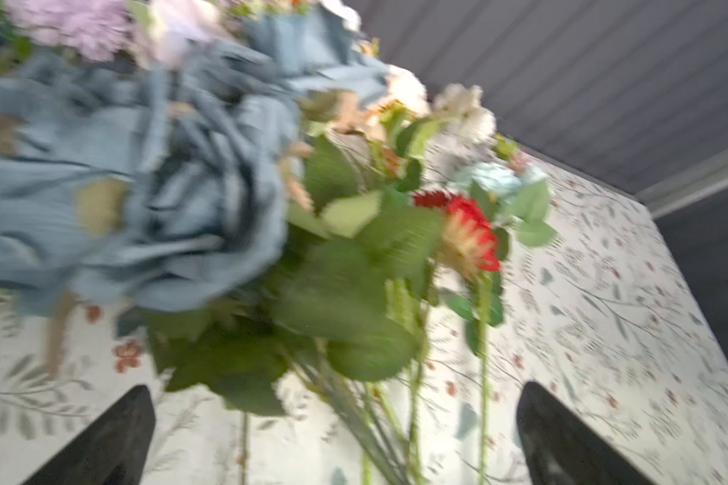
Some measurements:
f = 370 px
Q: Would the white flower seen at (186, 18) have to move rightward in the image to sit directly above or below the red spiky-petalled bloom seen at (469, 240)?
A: yes
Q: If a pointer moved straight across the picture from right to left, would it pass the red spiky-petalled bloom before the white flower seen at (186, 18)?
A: yes
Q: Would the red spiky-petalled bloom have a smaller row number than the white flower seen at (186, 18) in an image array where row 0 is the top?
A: no
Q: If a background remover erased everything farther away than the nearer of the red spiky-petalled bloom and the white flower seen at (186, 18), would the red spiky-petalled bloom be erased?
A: yes
